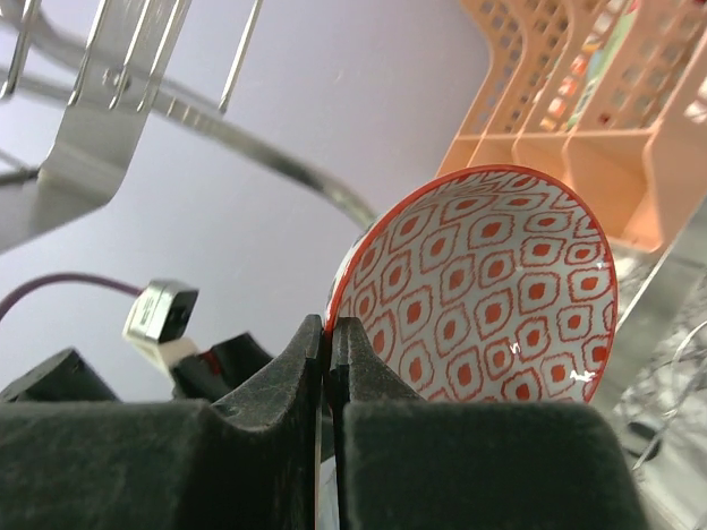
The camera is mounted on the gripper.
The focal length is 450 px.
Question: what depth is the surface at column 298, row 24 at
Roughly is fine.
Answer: approx. 54 centimetres

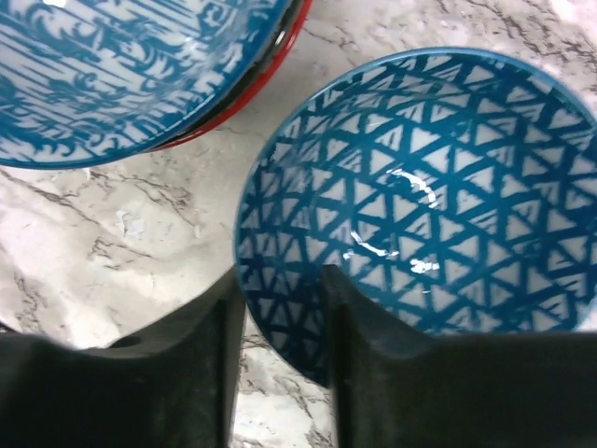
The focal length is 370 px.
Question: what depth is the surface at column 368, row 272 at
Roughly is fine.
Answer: approx. 16 centimetres

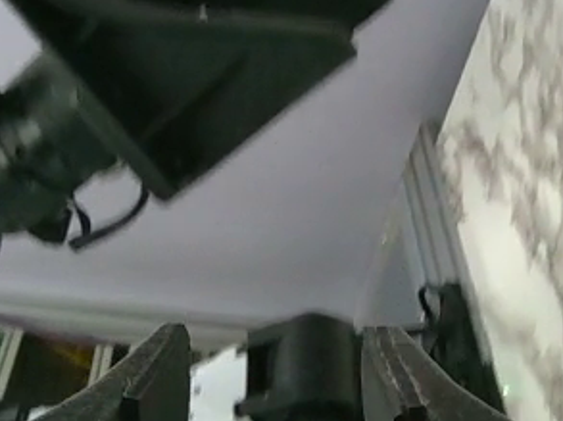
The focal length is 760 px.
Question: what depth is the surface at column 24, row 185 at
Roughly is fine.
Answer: approx. 34 centimetres

